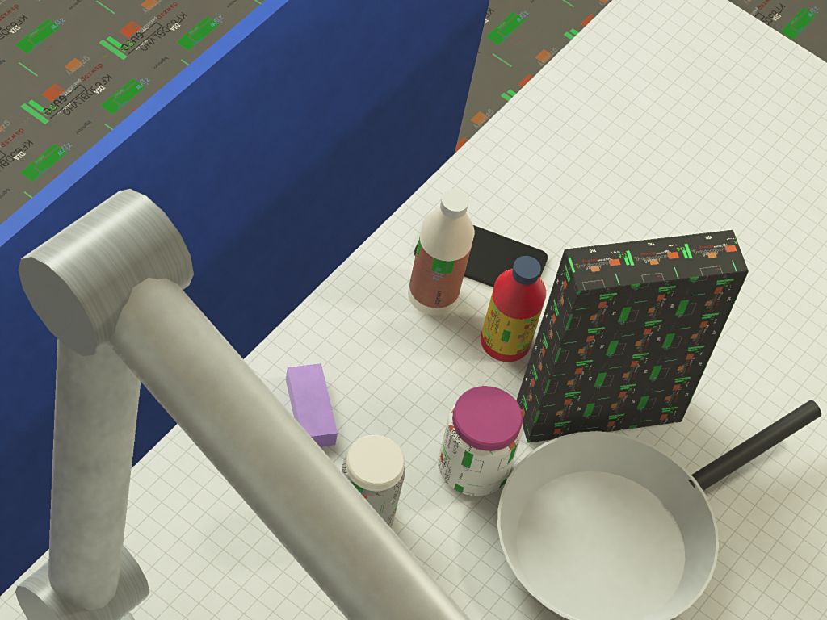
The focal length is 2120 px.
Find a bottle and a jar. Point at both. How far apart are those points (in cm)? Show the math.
Bottle: pixel (442, 256), depth ~ 234.8 cm
Jar: pixel (480, 441), depth ~ 222.7 cm
Gap in the image plane ~ 20.1 cm
Depth gap = 234.8 - 222.7 = 12.1 cm
Distance = sqrt(gap in the image plane**2 + depth gap**2) = sqrt(20.1**2 + 12.1**2) = 23.5 cm
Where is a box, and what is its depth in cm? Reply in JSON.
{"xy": [629, 333], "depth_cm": 221.1}
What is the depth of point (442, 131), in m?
3.285
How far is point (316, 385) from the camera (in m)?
2.340
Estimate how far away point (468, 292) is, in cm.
246.8
